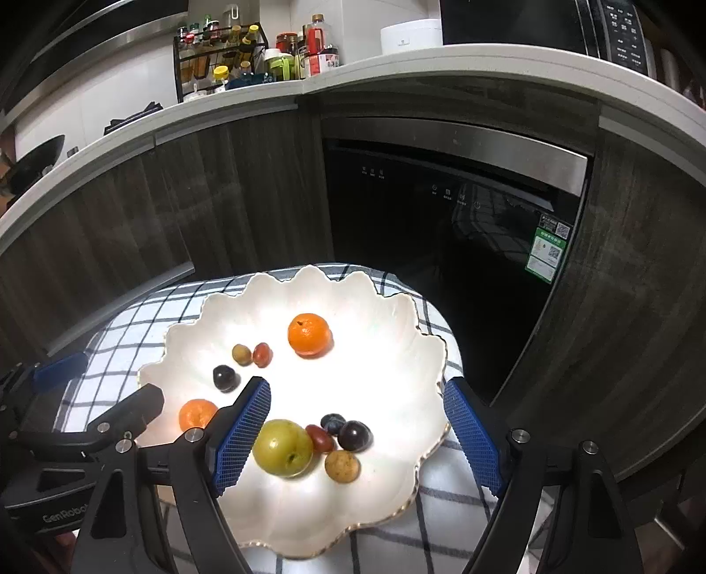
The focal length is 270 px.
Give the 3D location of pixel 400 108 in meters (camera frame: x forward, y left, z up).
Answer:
(0.366, -0.074, 0.326)

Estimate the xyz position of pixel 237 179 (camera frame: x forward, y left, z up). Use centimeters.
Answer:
(56.7, 29.0, 30.1)

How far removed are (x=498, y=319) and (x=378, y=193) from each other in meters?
0.34

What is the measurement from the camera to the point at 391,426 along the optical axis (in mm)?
211

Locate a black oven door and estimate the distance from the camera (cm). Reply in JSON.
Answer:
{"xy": [441, 230], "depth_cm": 43.2}

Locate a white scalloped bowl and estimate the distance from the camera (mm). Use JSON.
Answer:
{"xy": [397, 327], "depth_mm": 250}

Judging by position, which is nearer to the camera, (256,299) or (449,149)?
(256,299)

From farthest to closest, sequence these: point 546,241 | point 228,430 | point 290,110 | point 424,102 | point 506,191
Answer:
point 290,110, point 424,102, point 506,191, point 546,241, point 228,430

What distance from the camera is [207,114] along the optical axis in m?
0.43

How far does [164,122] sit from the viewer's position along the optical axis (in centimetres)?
36.6

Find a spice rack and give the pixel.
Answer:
(218, 59)

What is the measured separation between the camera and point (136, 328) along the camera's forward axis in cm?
34.1

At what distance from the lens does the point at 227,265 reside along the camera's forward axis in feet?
2.20

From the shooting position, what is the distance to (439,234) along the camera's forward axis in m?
0.44

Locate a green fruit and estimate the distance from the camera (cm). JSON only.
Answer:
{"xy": [283, 447], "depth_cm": 16.8}

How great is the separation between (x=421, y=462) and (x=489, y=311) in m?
0.34

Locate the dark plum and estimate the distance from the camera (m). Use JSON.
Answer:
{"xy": [354, 435], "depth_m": 0.191}

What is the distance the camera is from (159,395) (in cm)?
11.3

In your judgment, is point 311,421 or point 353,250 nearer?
point 311,421

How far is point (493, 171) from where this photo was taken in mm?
299

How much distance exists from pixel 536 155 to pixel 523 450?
1.051 ft

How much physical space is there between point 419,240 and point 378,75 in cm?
31.4
